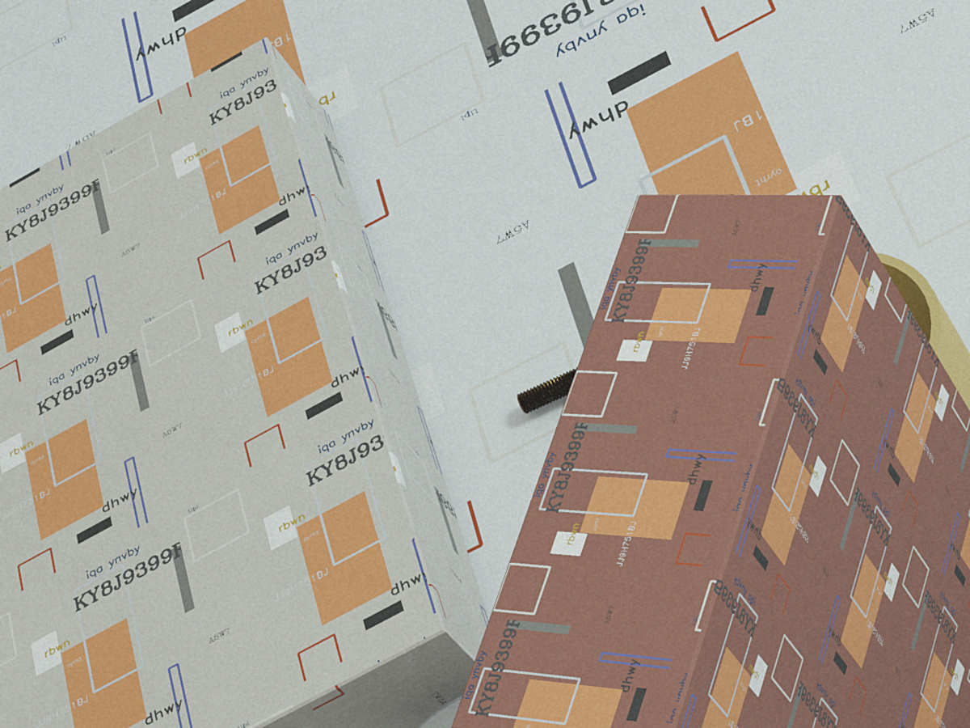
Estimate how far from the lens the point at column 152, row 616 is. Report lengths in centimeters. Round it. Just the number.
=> 91
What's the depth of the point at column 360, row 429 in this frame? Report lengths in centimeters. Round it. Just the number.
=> 92
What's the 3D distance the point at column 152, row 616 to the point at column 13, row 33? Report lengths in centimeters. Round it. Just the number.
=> 39
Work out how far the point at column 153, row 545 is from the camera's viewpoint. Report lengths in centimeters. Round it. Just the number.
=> 93
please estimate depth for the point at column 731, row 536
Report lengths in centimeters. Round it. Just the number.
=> 62
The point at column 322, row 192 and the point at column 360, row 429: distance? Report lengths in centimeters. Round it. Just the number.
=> 12
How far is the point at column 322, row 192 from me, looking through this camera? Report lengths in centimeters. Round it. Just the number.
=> 101
